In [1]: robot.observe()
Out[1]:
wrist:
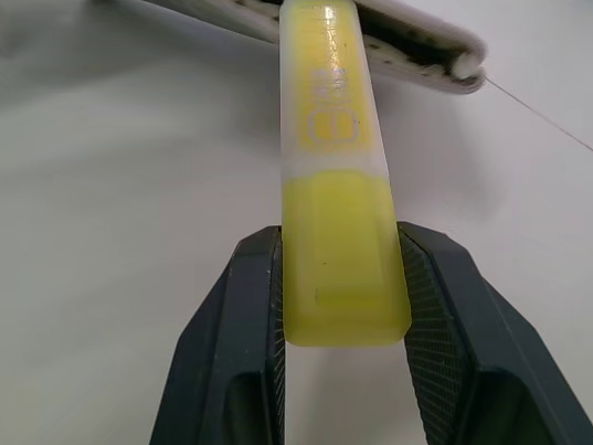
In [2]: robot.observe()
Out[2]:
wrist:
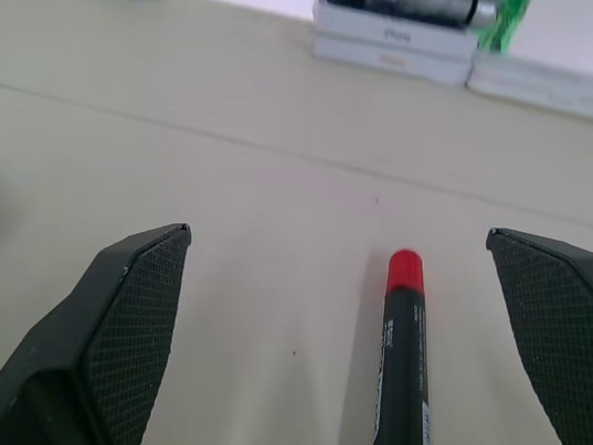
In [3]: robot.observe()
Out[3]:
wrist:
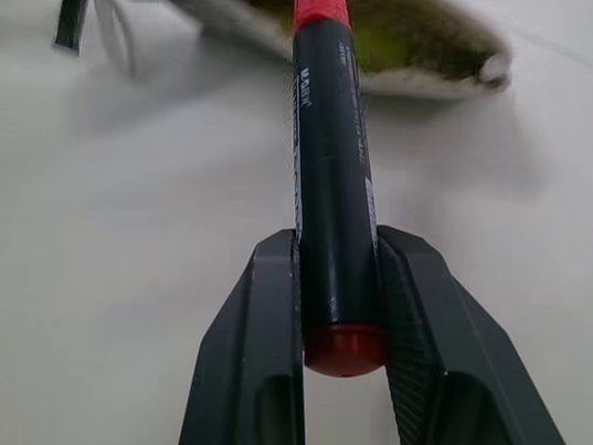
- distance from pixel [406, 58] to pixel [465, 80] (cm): 3.3
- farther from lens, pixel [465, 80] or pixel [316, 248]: pixel [465, 80]
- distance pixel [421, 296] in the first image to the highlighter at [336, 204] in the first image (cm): 2.8
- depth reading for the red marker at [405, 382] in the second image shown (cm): 14.5
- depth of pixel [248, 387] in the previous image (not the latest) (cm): 14.8
